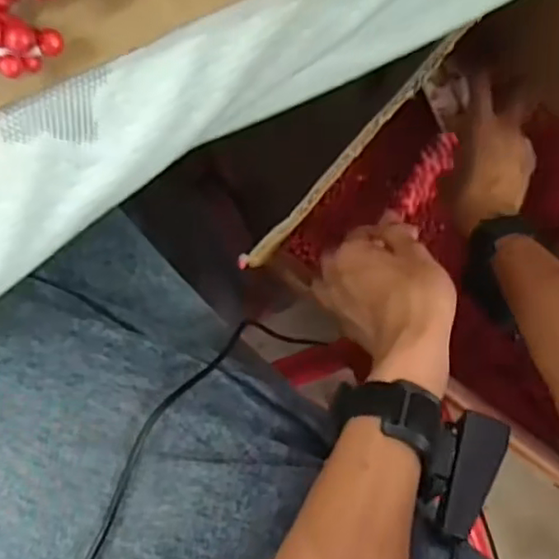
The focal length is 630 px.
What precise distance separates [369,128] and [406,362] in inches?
5.11

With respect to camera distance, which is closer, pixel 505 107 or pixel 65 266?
pixel 65 266

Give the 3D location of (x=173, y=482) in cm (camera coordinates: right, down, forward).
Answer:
(-4.9, 9.4, 29.2)

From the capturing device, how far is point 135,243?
39.8 cm

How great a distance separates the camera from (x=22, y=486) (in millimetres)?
277

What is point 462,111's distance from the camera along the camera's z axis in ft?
1.991

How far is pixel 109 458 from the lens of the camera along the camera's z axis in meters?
0.284

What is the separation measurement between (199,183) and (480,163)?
369 millimetres

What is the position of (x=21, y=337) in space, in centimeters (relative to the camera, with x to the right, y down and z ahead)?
(-12.2, 2.7, 29.9)

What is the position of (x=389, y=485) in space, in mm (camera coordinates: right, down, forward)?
(54, 101, 310)

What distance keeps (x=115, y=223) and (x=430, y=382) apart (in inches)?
8.43

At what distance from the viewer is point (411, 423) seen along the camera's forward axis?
325mm

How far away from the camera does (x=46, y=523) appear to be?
279mm

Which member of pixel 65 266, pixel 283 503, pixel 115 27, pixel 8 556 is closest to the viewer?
pixel 115 27

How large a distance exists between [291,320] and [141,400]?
537 millimetres

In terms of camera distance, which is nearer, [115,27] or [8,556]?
[115,27]

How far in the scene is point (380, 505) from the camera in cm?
30.1

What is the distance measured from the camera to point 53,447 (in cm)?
27.9

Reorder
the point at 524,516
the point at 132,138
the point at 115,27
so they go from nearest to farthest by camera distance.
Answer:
the point at 115,27, the point at 132,138, the point at 524,516

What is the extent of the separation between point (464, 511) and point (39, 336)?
9.23 inches

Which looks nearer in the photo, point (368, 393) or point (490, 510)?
point (368, 393)

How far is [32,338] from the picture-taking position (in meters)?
0.301

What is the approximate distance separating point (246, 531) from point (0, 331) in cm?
15.0
